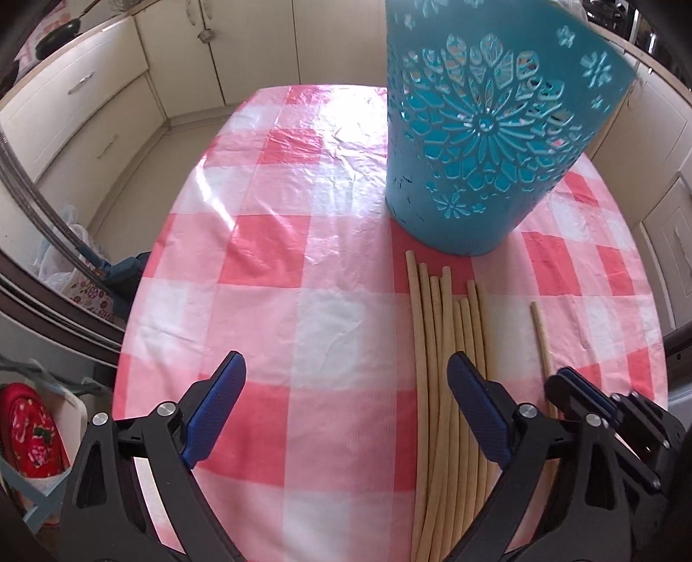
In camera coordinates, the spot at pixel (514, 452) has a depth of 53 millimeters.
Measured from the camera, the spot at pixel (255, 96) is 268 millimeters away.
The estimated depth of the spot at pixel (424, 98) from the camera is 90 millimeters.
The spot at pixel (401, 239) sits 174 millimeters from the camera.
